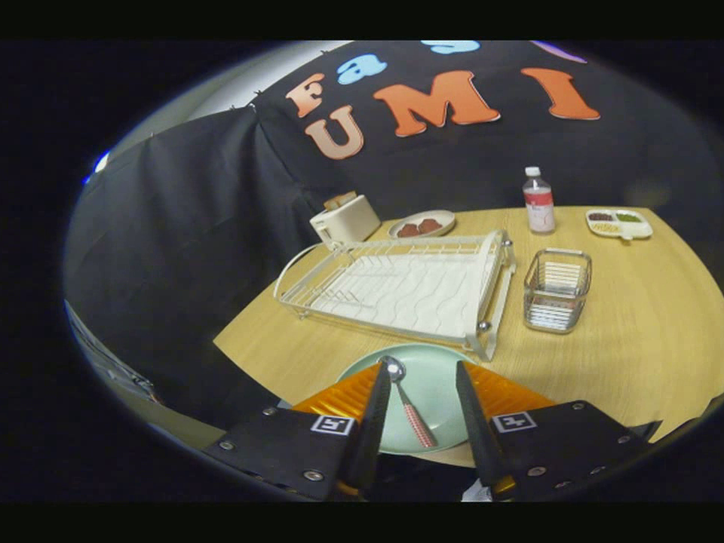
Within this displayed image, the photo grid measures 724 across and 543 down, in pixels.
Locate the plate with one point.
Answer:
(445, 377)

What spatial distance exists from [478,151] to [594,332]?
25.12 inches

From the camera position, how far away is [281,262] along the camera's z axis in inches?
48.54

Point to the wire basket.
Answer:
[558, 289]

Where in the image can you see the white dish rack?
(407,289)

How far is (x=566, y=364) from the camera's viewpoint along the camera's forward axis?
0.643 feet

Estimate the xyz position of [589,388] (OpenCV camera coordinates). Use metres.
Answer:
(0.239, 0.149, 0.152)

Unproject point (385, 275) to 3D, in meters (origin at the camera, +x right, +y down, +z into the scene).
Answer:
(0.052, 0.011, 0.558)

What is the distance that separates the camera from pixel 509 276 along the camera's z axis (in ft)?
1.166

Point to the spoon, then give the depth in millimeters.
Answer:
(407,403), 252 millimeters

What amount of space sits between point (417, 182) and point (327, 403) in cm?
83.3

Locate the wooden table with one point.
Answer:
[647, 339]

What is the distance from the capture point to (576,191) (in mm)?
469

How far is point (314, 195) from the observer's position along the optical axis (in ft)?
3.711

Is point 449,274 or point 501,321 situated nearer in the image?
point 501,321

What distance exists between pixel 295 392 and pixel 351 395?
1.029 ft

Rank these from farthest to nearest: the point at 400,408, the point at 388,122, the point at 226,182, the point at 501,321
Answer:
the point at 226,182
the point at 388,122
the point at 501,321
the point at 400,408

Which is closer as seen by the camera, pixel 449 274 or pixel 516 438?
pixel 516 438

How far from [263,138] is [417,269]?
1.081 metres

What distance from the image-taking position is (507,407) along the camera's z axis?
0.077m

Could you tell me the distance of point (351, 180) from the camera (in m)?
0.951

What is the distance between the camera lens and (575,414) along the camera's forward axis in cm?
5.0
